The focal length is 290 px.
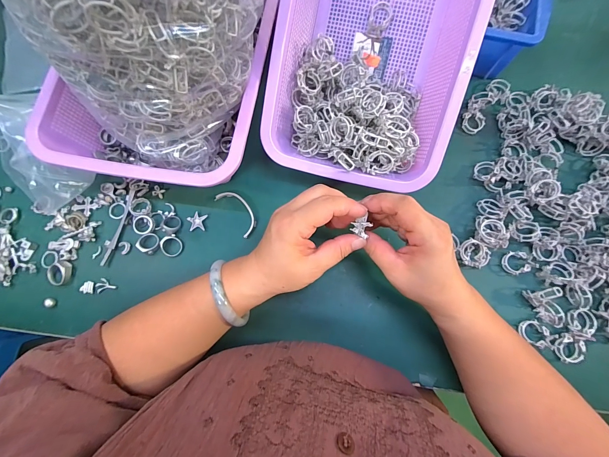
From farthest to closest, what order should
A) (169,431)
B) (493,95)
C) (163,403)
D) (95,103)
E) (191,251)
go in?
(493,95)
(191,251)
(95,103)
(163,403)
(169,431)

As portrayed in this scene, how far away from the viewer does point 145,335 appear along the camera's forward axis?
25.6 cm

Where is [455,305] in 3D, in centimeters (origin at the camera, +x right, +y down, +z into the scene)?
(13.3, 6.8, 25.2)

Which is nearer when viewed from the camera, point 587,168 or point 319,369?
point 319,369

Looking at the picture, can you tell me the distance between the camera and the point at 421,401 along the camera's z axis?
10.14 inches

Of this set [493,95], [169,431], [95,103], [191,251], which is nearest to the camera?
[169,431]

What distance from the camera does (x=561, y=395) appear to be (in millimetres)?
253

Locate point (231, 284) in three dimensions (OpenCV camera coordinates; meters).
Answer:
(-0.067, 0.051, 0.263)

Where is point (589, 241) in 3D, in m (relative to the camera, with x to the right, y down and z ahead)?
(0.330, 0.015, 0.330)

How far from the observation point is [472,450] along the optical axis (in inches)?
8.23

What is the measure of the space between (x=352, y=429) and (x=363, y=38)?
396mm

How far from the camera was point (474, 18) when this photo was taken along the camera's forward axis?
26.6 cm

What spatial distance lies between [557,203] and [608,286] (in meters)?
0.103

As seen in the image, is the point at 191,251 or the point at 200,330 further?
the point at 191,251

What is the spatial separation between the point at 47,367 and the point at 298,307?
22.3 centimetres

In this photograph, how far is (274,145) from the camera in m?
0.315

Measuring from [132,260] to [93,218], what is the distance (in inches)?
2.99

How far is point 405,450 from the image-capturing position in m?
0.198

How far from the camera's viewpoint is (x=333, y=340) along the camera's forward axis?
32.1 centimetres

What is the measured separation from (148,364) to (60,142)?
0.847ft

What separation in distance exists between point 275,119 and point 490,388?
335 millimetres

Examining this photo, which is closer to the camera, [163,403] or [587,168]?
[163,403]

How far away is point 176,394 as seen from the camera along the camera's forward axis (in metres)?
0.227
